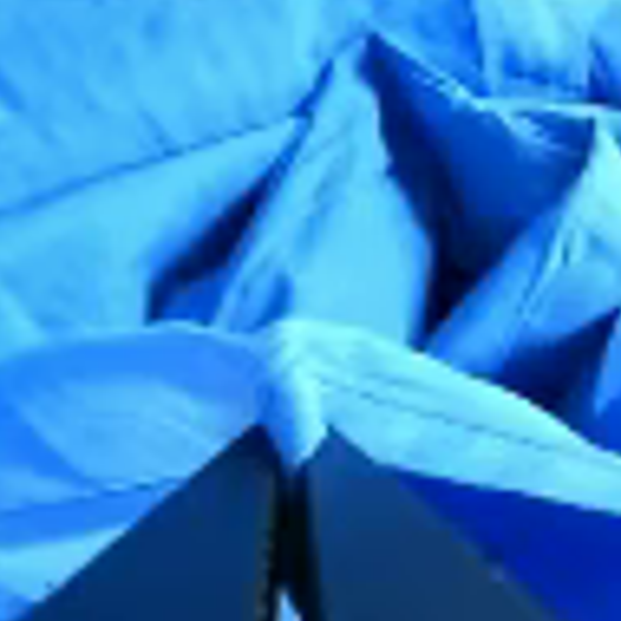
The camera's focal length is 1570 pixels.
* **the point at [473, 310] distance to camera (cm):** 37.8
* **depth at the point at [617, 88] (cm):** 45.5
* **distance from camera to the point at [29, 192] (cm):** 31.0
* **3D dist the point at [604, 317] to the point at [22, 264] (cm):** 15.4
* **Euclidean distance the point at [617, 88] to the point at [473, 310] (cm):** 11.2
* **the point at [349, 245] behind the point at [22, 264] (depth) (cm):** 5.6
* **viewer distance to the point at [604, 317] (cm):** 39.1
